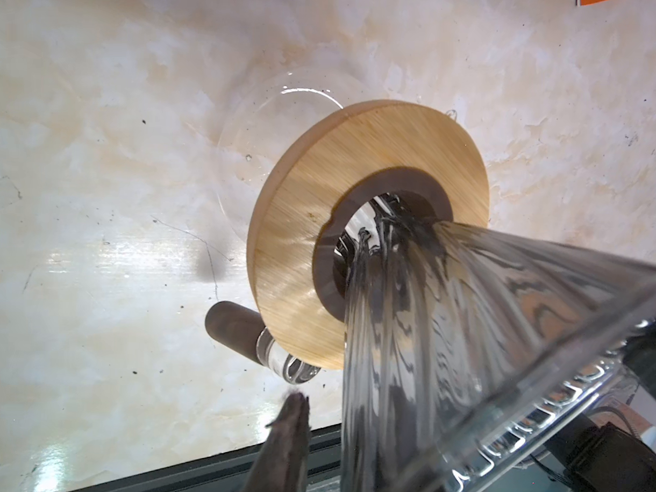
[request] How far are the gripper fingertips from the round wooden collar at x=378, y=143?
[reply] About 76 millimeters
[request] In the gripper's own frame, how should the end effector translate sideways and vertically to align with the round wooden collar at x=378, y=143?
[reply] 14 millimeters right, 53 millimeters up
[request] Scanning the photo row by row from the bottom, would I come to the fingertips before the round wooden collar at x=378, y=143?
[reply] Yes
